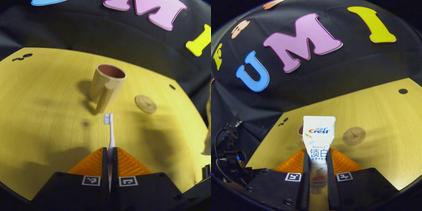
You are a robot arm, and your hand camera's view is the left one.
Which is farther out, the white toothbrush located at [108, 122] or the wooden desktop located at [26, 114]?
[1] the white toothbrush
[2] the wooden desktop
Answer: 2
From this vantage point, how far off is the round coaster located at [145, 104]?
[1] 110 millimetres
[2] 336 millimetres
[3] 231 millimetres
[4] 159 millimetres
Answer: 2
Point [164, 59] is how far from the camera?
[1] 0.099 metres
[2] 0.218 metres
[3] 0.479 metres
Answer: 3
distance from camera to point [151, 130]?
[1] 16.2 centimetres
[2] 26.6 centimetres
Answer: 2
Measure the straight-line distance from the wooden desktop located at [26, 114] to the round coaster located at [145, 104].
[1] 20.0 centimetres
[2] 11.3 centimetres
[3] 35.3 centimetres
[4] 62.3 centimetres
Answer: 3
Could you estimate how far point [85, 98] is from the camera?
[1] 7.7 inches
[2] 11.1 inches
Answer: 2
